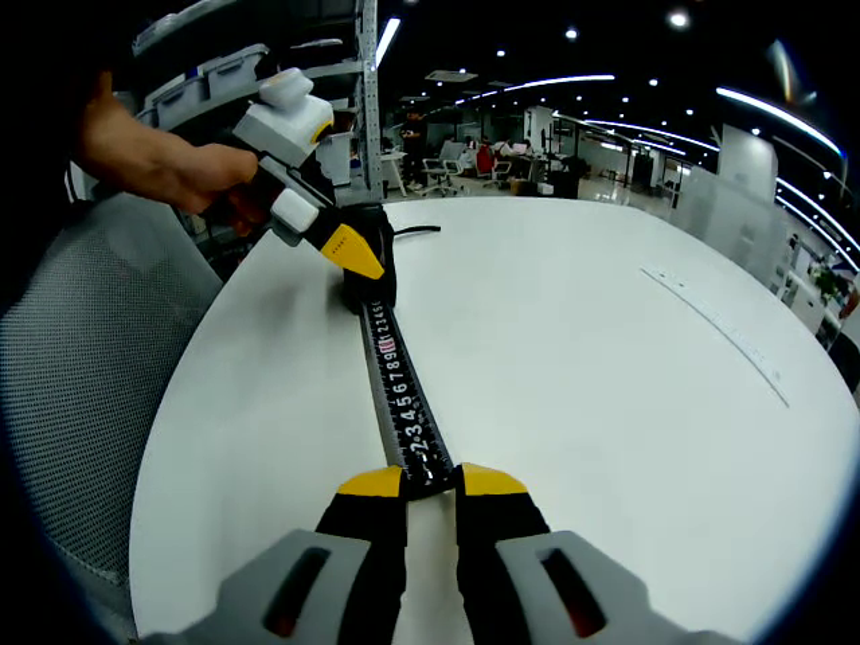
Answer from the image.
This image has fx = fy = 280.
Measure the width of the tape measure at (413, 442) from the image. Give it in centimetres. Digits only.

2.7

